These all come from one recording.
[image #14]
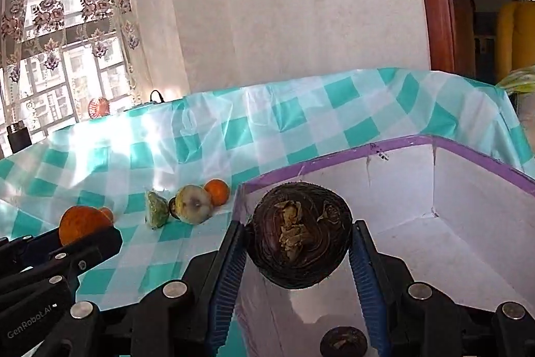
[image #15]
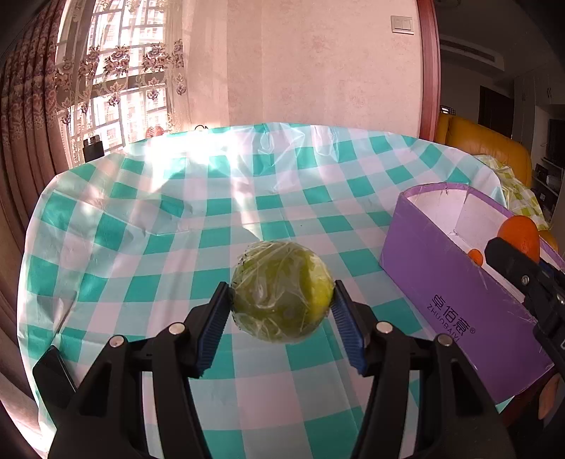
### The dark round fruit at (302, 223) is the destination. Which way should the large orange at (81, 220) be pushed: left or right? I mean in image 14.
Right

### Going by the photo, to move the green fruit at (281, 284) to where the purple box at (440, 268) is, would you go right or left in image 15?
Right

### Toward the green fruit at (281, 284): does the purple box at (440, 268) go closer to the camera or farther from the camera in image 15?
Closer

